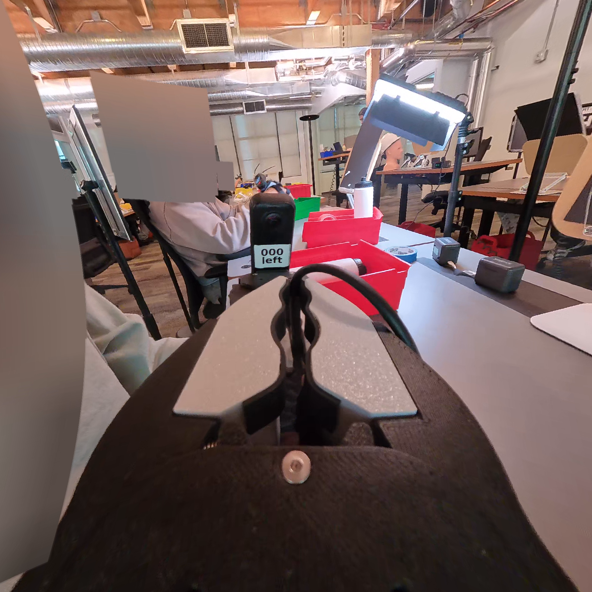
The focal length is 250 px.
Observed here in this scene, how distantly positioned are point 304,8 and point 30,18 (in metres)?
3.71

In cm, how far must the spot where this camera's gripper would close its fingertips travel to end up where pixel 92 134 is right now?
670.4

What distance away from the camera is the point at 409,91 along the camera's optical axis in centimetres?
70.5

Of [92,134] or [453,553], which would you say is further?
[92,134]

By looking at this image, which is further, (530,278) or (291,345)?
(530,278)

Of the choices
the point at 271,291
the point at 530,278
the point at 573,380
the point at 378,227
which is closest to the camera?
the point at 271,291

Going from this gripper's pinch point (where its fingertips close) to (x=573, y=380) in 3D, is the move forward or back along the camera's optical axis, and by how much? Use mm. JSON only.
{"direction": "forward", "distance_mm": 187}

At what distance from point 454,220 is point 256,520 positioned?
4279mm

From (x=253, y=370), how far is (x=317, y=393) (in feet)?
0.07

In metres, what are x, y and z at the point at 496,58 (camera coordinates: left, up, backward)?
(-3.440, 4.074, -4.254)

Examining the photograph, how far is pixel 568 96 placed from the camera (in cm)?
123.8

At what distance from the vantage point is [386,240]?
0.96 metres

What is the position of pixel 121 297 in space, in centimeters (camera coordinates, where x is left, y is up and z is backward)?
(187.3, -1.8, -265.8)

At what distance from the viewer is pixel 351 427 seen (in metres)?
0.06

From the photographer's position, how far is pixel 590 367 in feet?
1.14

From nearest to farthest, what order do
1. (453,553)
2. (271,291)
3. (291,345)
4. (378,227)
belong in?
(453,553)
(271,291)
(291,345)
(378,227)

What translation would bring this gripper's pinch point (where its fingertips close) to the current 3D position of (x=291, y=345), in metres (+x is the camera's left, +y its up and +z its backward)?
(0.002, -0.039, -0.009)

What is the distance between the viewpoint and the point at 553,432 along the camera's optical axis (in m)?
0.28

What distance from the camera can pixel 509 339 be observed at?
1.365ft

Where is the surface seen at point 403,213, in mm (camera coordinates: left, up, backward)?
(-1445, 1109, -3339)

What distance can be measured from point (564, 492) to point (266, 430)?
28.2 cm

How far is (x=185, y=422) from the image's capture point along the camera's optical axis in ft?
0.20

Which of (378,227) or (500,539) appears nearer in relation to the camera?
(500,539)

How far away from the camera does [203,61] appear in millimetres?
3715

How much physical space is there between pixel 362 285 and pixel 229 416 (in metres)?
0.07

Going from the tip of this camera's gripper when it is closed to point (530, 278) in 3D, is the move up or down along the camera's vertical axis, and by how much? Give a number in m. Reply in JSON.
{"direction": "up", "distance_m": 0.033}

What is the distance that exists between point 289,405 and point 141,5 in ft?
17.83
